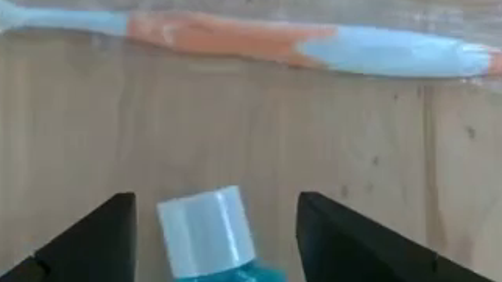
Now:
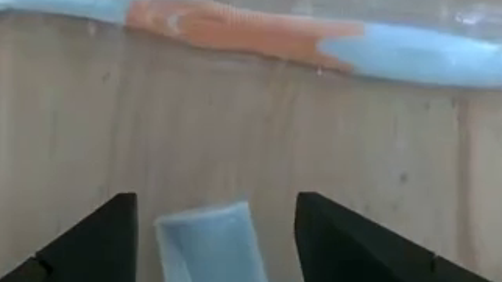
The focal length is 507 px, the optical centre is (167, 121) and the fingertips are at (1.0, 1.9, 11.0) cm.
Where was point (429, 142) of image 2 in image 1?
[398, 128]
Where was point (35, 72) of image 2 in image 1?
[48, 81]
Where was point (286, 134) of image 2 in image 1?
[270, 126]
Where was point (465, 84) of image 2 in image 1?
[428, 76]
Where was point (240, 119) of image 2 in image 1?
[229, 114]
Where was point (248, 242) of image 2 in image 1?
[237, 217]
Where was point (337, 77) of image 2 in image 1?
[314, 74]
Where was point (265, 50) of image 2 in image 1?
[249, 53]
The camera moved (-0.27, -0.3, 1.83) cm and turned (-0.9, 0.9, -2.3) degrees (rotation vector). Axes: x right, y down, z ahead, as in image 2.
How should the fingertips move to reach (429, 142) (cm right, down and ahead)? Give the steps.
In image 1: (398, 128)
Lens distortion: small
Without the rotation = (398, 128) rotated by (0.9, -0.9, 2.3) degrees = (388, 129)
Parallax in x = 388 − 429 = -41 px
Pixels from centre = 388 − 167 = 221 px
Depth = (focal length × move right − pixels from centre × move ahead) / parallax = (507 × (-0.27) − 221 × 1.83) / (-41) = (-136.89 − 404.43) / (-41) = -541.32 / (-41) = 13.2 cm
Right of the camera = (x − centre x) × depth / focal length = (429 − 167) × 13.2 / 507 = 6.8 cm
Down from the camera = (y − centre y) × depth / focal length = (142 − 121) × 13.2 / 507 = 0.5 cm
From the fingertips = (right, down, depth) − fingertips = (6.8, 0.5, 13.2) − (1.0, 1.9, 11.0) = (5.8, -1.4, 2.2) cm
Between the fingers? no
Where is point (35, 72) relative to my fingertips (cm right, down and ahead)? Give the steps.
In image 1: (48, 81)
Lens distortion: small
Without the rotation = (48, 81) rotated by (0.9, -0.9, 2.3) degrees = (41, 68)
Parallax in x = 41 − 35 = 6 px, too small to triangulate
Estimated depth ≈ 12.7 cm
Right of the camera = (x − centre x) × depth / focal length = (35 − 167) × 12.7 / 507 = -3.3 cm
Down from the camera = (y − centre y) × depth / focal length = (72 − 121) × 12.7 / 507 = -1.2 cm
From the fingertips = (right, down, depth) − fingertips = (-3.3, -1.2, 12.7) − (1.0, 1.9, 11.0) = (-4.3, -3.1, 1.7) cm
Between the fingers? no
